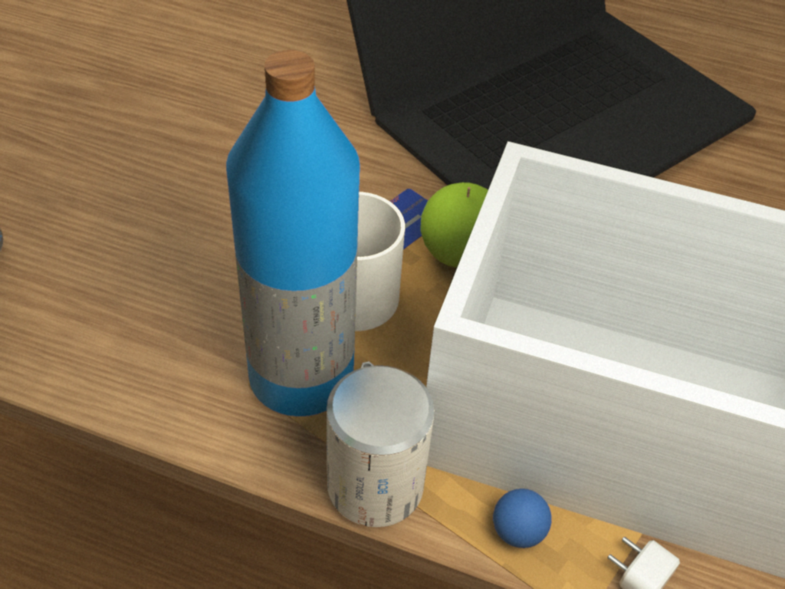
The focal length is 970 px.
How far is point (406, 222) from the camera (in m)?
0.941
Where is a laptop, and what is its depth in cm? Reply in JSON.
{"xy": [532, 86], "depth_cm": 107.4}
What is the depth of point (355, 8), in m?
0.972
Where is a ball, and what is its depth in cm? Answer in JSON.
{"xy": [522, 518], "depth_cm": 69.5}
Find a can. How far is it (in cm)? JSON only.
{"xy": [378, 445], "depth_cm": 64.7}
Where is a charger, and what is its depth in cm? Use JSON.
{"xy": [647, 567], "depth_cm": 69.0}
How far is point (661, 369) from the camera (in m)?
0.836
